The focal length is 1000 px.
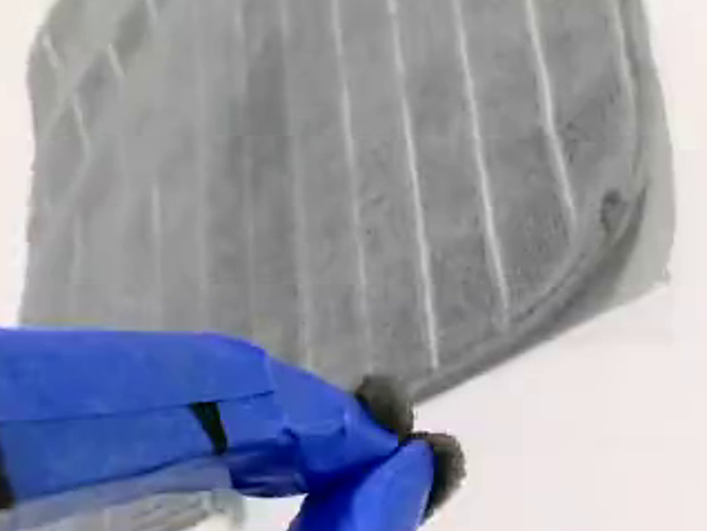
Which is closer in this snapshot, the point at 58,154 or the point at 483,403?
the point at 483,403

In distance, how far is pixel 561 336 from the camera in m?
0.255

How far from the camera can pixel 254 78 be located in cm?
40.8

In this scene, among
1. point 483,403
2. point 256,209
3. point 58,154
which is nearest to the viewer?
point 483,403

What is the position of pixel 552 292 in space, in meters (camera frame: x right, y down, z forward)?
(0.051, 0.007, 0.257)

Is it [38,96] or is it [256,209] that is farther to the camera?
[38,96]

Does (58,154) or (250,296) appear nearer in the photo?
(250,296)

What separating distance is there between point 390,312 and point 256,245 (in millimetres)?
82

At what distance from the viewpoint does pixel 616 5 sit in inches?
11.02

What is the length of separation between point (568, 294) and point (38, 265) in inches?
12.29

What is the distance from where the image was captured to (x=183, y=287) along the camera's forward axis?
39.4 cm

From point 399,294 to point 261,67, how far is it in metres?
0.145

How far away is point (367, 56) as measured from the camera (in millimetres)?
357

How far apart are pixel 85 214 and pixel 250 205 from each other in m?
0.126

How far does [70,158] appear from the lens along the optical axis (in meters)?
0.510

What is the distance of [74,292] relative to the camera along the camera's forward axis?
0.457m

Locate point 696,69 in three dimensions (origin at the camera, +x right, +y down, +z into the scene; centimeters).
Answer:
(8.8, -5.1, 25.4)

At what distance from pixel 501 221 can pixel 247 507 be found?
0.125 metres

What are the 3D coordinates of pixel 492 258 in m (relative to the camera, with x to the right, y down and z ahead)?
(0.038, -0.002, 0.278)

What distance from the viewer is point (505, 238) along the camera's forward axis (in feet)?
0.907

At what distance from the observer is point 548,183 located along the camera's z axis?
272 millimetres

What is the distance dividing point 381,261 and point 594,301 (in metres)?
0.082

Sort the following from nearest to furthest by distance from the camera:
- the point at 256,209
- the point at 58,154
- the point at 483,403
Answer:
the point at 483,403
the point at 256,209
the point at 58,154
